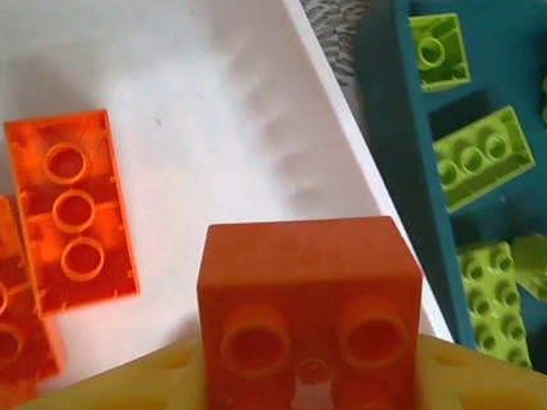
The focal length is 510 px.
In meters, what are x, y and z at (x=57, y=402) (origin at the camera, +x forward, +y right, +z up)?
(0.071, -0.029, -0.027)

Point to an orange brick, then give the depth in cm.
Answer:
(312, 289), 7.1 cm

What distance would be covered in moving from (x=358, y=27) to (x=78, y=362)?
0.179 m

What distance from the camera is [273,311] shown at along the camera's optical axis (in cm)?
7.2

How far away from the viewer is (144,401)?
7.4 centimetres

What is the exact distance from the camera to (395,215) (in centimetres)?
16.5

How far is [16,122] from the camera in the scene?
6.39 inches

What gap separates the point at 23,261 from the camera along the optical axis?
172 mm

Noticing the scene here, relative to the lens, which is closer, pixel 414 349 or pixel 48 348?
pixel 414 349

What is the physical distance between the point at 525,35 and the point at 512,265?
12.5cm

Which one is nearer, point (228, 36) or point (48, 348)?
point (48, 348)

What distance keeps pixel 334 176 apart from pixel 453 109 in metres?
0.098

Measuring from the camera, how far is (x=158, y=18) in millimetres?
204

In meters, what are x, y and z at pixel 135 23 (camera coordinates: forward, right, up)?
(0.203, -0.056, 0.073)

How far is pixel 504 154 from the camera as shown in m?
0.237

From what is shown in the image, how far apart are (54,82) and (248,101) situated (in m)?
0.075

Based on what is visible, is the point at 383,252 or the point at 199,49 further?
the point at 199,49

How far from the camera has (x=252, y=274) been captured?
7.2cm
